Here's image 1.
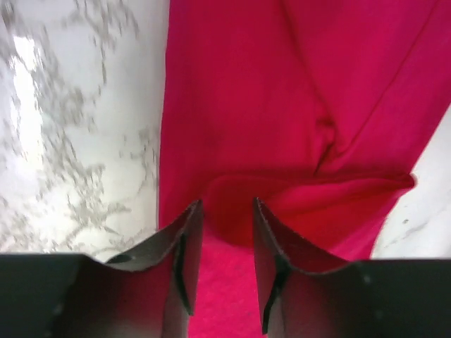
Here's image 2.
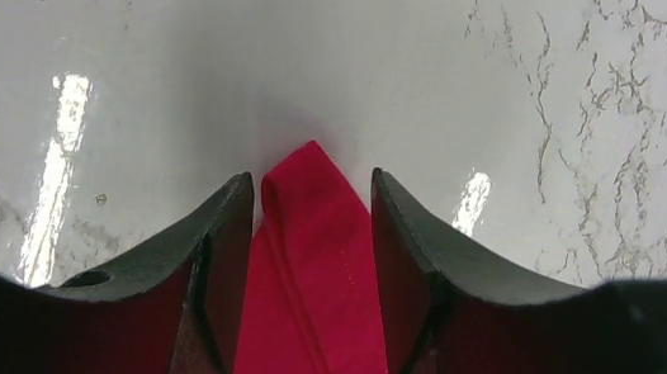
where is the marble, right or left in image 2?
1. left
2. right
2
